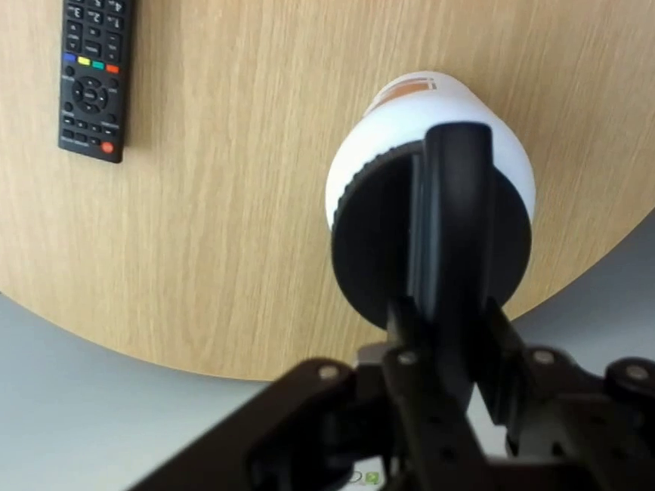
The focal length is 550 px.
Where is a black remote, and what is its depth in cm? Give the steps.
Pixel: (106, 66)
Edges: (61, 77), (127, 81)
Size in the image = sqrt((127 - 61)**2 + (81 - 77)**2) = 66 px
True size ~ 5.1 cm
Distance from the camera = focal length * true size / size in the image = 550 * 5.1 / 66 = 42.5 cm
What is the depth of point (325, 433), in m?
0.117
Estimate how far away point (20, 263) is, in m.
0.508
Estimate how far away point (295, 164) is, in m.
0.446
